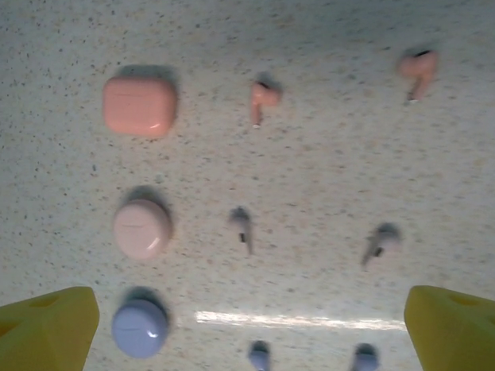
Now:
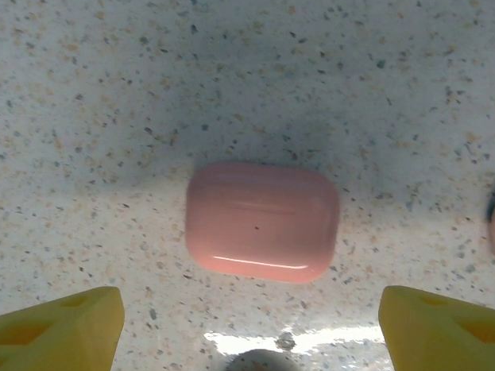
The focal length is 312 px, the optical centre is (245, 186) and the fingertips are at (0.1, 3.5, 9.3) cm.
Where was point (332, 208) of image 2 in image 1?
[166, 94]
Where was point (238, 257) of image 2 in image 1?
[121, 122]
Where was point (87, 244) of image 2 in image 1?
[63, 129]
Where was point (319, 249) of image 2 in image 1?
[157, 115]
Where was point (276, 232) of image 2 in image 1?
[136, 107]
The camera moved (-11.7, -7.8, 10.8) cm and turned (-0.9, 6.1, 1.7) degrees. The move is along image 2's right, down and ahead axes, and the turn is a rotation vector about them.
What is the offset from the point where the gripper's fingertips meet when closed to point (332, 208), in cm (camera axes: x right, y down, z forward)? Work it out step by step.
In image 1: (166, 94)
Lens distortion: small
Without the rotation = (166, 94) rotated by (0.9, -6.1, -1.7) degrees = (126, 88)
Shift in x = 126 - 332 = -206 px
Pixels from centre = 126 - 245 = -119 px
Depth = (focal length * move right - pixels from centre * move ahead) / shift = (312 * (-11.7) - (-119) * 10.8) / (-206) = (-3650.4 - (-1285.2)) / (-206) = -2365.2 / (-206) = 11.5 cm
Right of the camera = (x - centre x) * depth / focal length = (332 - 245) * 11.5 / 312 = 3.2 cm
Down from the camera = (y - centre y) * depth / focal length = (208 - 186) * 11.5 / 312 = 0.8 cm
Offset = (right, down, depth) - fingertips = (3.2, 0.8, 11.5) - (0.1, 3.5, 9.3) = (3.1, -2.7, 2.2) cm
Between the fingers? no
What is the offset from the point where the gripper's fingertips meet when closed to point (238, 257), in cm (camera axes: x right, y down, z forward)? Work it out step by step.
In image 1: (121, 122)
Lens distortion: small
Without the rotation = (121, 122) rotated by (0.9, -6.1, -1.7) degrees = (78, 118)
Shift in x = 78 - 238 = -160 px
Pixels from centre = 78 - 245 = -167 px
Depth = (focal length * move right - pixels from centre * move ahead) / shift = (312 * (-11.7) - (-167) * 10.8) / (-160) = (-3650.4 - (-1803.6)) / (-160) = -1846.8 / (-160) = 11.5 cm
Right of the camera = (x - centre x) * depth / focal length = (238 - 245) * 11.5 / 312 = -0.3 cm
Down from the camera = (y - centre y) * depth / focal length = (257 - 186) * 11.5 / 312 = 2.6 cm
Offset = (right, down, depth) - fingertips = (-0.3, 2.6, 11.5) - (0.1, 3.5, 9.3) = (-0.4, -0.9, 2.2) cm
Between the fingers? no
